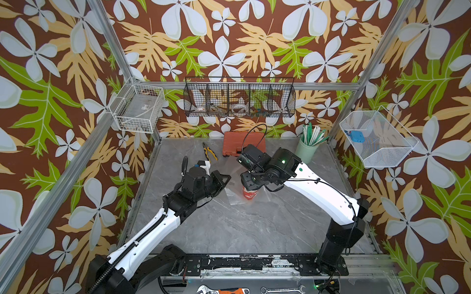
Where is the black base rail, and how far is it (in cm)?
(203, 264), 76.2 cm
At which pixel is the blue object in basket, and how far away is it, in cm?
(356, 136), 87.2 cm
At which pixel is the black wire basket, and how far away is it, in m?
(208, 96), 0.982 m
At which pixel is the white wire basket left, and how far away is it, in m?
(137, 108), 0.871 m
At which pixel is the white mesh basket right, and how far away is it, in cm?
(386, 143), 79.3 cm
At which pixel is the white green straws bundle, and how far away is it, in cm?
(311, 136), 102.6 cm
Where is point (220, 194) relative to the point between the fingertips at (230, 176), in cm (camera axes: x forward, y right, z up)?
-4.2, -3.7, -6.7
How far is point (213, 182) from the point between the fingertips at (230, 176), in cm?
11.2
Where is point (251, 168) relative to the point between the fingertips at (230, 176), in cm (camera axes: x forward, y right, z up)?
-23.3, 6.6, 4.9
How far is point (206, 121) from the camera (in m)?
1.164
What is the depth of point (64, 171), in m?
0.565
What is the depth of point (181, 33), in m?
0.781
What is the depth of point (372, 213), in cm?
88.4
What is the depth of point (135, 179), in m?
1.008
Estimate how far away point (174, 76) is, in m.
0.932
